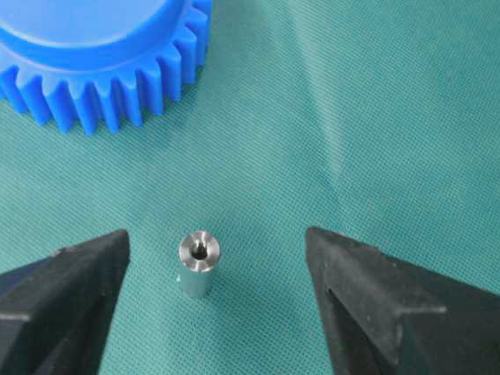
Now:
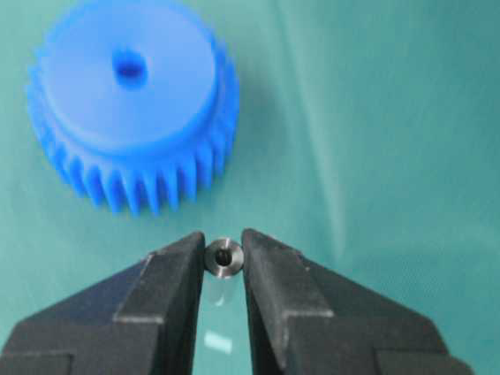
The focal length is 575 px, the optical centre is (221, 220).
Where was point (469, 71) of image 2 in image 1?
out of view
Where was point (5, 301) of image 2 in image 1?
out of view
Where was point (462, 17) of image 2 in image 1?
out of view
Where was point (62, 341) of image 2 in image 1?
on the gripper
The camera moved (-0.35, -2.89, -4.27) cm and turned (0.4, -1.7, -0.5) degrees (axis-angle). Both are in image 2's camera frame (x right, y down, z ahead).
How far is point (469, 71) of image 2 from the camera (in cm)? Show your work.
In image 1: out of view, so can't triangulate
Depth by eye ≈ 28.7 cm
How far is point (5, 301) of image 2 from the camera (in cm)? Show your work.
In image 1: out of view, so can't triangulate
Depth by eye ≈ 23.4 cm
